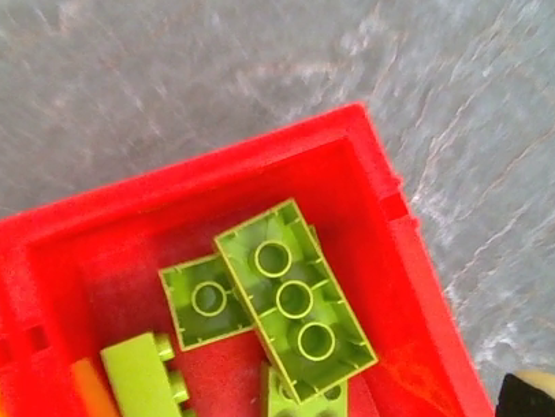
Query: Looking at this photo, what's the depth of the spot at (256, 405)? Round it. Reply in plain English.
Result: The estimated depth of the spot at (256, 405) from the camera is 22 centimeters.
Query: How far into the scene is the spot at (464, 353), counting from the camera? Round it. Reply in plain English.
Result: Seen from the camera, the spot at (464, 353) lies at a depth of 17 centimeters.
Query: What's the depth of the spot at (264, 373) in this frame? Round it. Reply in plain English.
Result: The distance from the camera to the spot at (264, 373) is 22 centimeters.
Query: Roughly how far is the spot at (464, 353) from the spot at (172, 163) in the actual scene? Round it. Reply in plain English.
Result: The distance separating the spot at (464, 353) and the spot at (172, 163) is roughly 14 centimeters.
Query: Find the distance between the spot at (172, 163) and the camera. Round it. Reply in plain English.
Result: Seen from the camera, the spot at (172, 163) lies at a depth of 24 centimeters.
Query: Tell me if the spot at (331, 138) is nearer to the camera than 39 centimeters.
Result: yes
